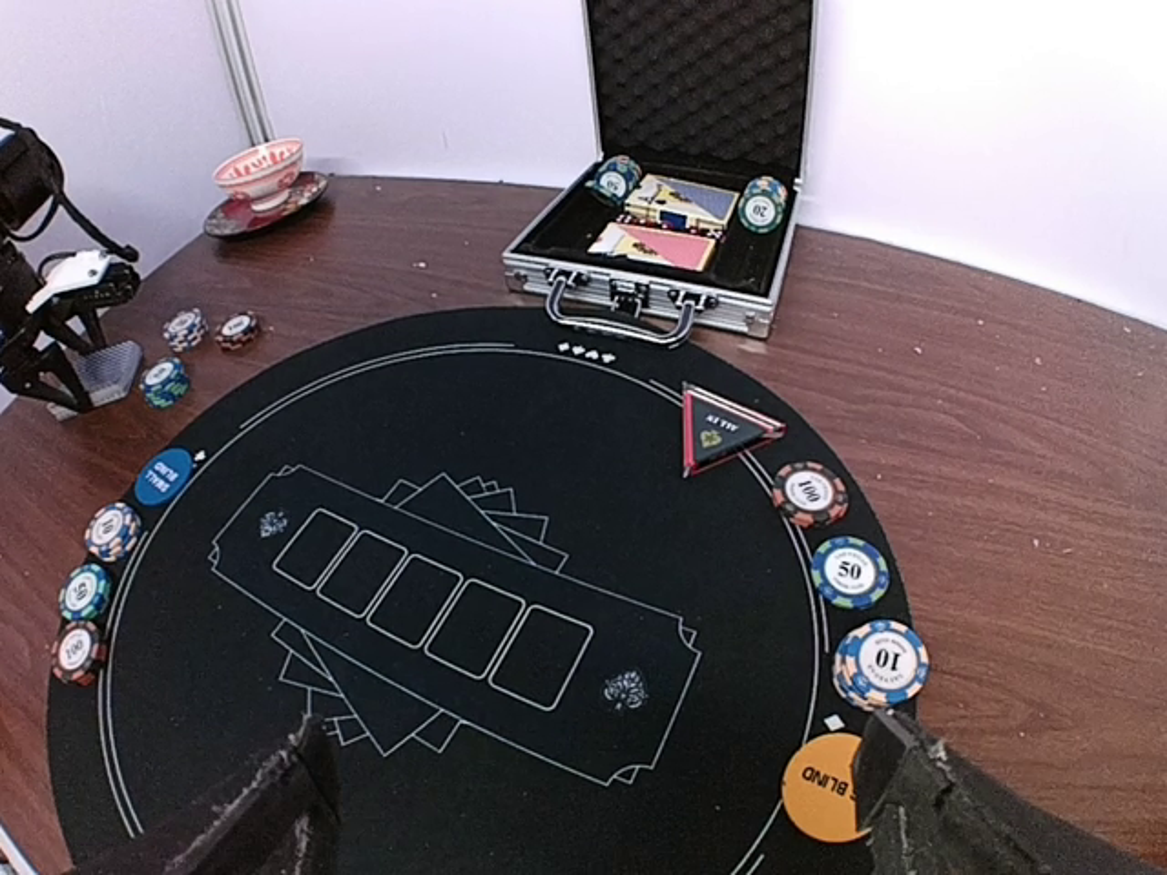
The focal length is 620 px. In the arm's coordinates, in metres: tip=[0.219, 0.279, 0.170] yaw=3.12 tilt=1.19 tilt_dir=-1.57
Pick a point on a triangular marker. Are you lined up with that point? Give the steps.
Triangular marker: pixel (722, 429)
Going straight down, the gripper lands at: (626, 853)
Error right in the image ≈ 0.064 m
Error up in the image ≈ 0.225 m
Image right, in the arm's axes = (cos(yaw), sin(yaw)) = (cos(3.12), sin(3.12)) = (-1.000, 0.022)
Image up, in the arm's axes = (-sin(yaw), cos(yaw)) = (-0.022, -1.000)
Move = error right × image right + error up × image up = 0.064 × (-1.000, 0.022) + 0.225 × (-0.022, -1.000) = (-0.069, -0.224) m
New position = tip + move = (0.219, 0.279) + (-0.069, -0.224) = (0.150, 0.055) m
Distance to move = √((-0.069)² + (-0.224)²) = 0.234 m
Lined up (within 0.02 m)? 0.234 ≥ 0.02, so no
